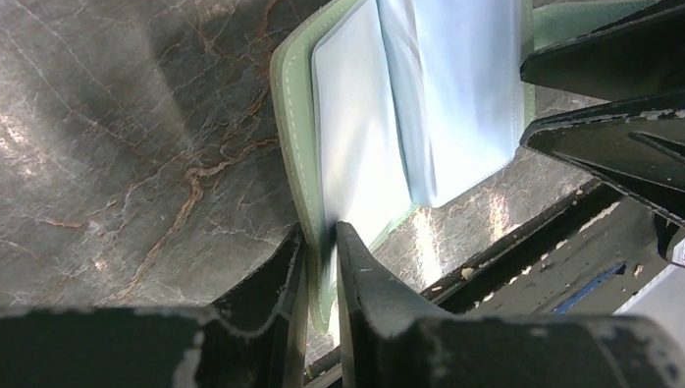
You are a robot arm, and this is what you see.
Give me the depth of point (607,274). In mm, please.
327 mm
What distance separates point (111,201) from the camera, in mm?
131 mm
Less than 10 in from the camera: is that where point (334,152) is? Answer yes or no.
yes
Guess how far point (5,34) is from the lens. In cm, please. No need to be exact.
10 cm
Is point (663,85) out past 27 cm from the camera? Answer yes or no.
no
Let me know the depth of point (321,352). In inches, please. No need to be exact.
8 in
